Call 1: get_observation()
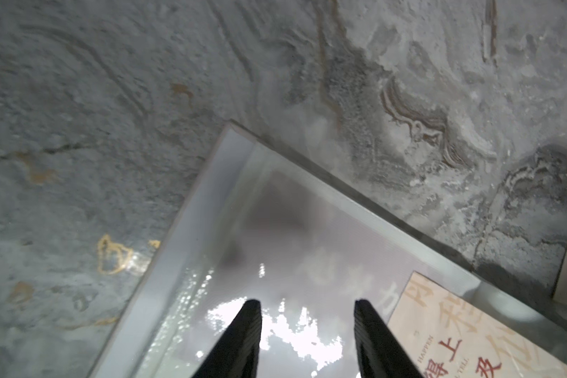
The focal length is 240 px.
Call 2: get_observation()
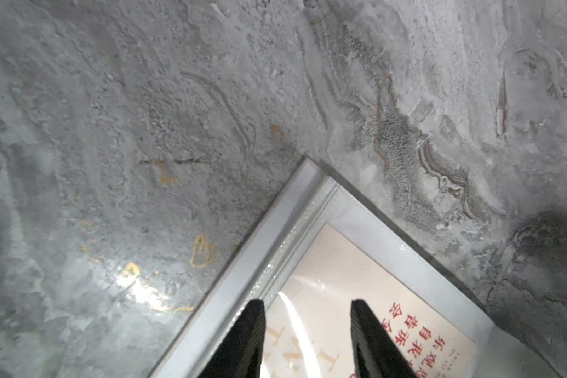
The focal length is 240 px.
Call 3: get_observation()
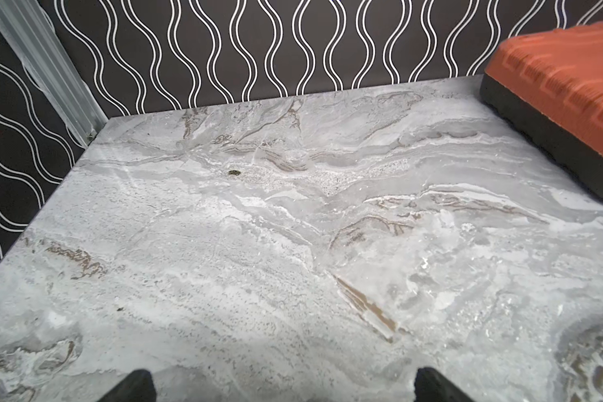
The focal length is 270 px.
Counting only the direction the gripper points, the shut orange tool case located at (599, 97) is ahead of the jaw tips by 15.2 cm.
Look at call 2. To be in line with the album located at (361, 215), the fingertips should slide 3.1 cm to the right.
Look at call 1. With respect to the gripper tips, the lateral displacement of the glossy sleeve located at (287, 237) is 1.1 cm to the left.
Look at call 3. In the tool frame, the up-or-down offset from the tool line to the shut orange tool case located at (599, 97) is 8.0 cm up.
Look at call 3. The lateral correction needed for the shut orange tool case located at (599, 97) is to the right.
